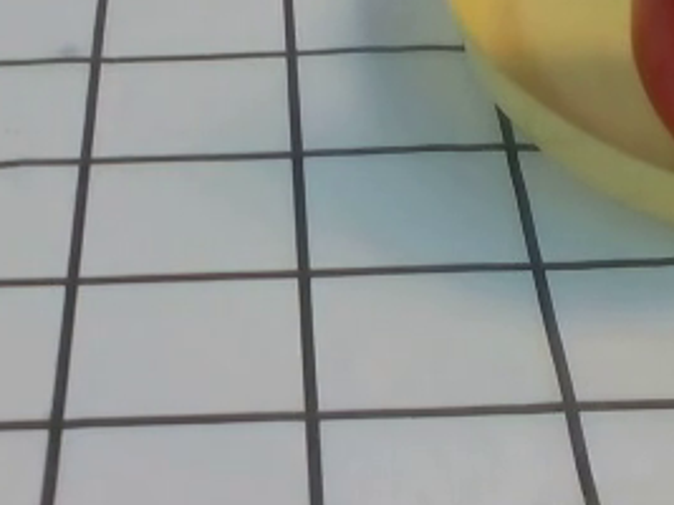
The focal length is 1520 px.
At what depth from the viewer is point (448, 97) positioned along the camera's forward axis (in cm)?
34.9

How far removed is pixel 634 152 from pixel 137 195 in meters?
0.107

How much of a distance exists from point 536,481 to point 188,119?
0.411ft

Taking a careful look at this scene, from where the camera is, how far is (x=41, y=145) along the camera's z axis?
0.339m

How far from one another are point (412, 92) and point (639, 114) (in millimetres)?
51

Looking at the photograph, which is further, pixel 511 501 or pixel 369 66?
pixel 369 66

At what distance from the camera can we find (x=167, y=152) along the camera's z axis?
336 mm

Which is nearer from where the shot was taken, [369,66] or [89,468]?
[89,468]

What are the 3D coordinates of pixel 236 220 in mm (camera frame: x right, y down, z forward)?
(-21, -7, 319)

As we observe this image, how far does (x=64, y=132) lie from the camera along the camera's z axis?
34.2cm

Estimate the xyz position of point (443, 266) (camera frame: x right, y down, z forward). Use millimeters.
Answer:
(21, 3, 308)

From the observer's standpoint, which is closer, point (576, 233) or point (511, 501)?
point (511, 501)

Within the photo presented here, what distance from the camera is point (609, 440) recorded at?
0.899 ft

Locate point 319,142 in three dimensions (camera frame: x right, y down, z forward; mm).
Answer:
(-4, -24, 338)

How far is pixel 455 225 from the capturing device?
0.317 m

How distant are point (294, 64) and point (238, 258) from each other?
0.226 ft

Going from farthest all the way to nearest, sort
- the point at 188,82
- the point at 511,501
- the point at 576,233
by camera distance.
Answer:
the point at 188,82 > the point at 576,233 > the point at 511,501

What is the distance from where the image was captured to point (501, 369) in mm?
287

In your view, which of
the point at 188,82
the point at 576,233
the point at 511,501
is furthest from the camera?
the point at 188,82

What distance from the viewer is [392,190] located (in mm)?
326

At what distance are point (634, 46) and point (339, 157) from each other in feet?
0.222

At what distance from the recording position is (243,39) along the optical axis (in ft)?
1.210
